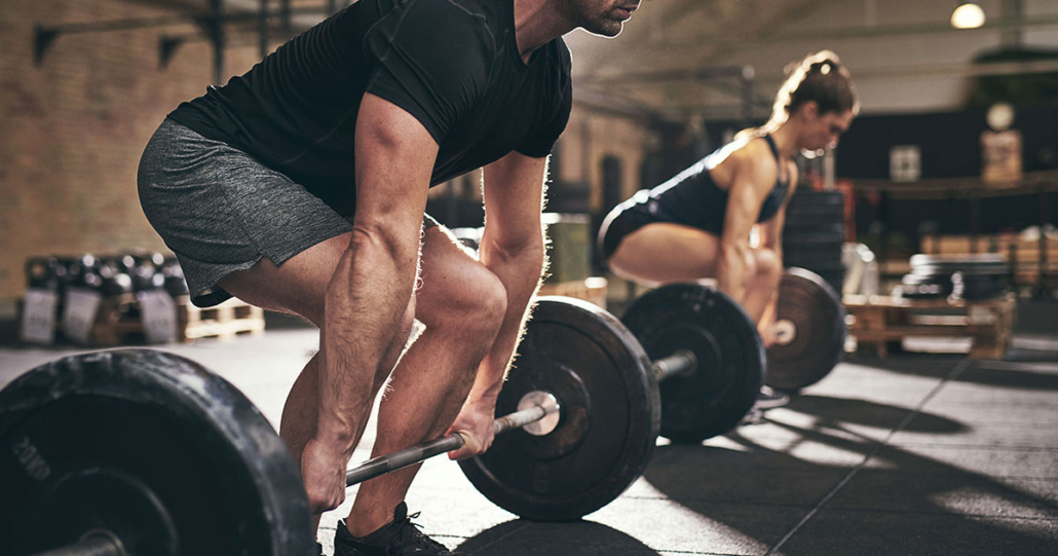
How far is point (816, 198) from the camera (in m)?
4.703
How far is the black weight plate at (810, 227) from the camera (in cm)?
464.5
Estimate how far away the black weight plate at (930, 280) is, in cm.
482.8
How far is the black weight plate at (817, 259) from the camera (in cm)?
459.0
